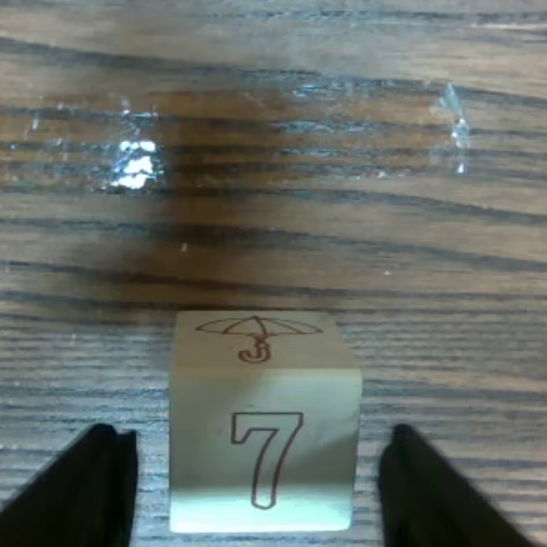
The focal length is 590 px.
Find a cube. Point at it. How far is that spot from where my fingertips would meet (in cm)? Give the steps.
Where the fingertips would meet: at (232, 459), depth ~ 9.5 cm
Cube: at (266, 373), depth ~ 9.2 cm
Forward = object depth - fingertip depth = 9.2 - 9.5 = -0.3 cm
Right of the fingertips ~ 0.5 cm
Down from the fingertips ~ -1.5 cm
Straight-line distance = sqrt(forward**2 + right**2 + down**2) = sqrt((-0.3)**2 + 0.5**2 + (-1.5)**2) = 1.6 cm
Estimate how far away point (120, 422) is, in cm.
12.4
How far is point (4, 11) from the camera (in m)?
0.106
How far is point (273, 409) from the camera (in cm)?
9.2
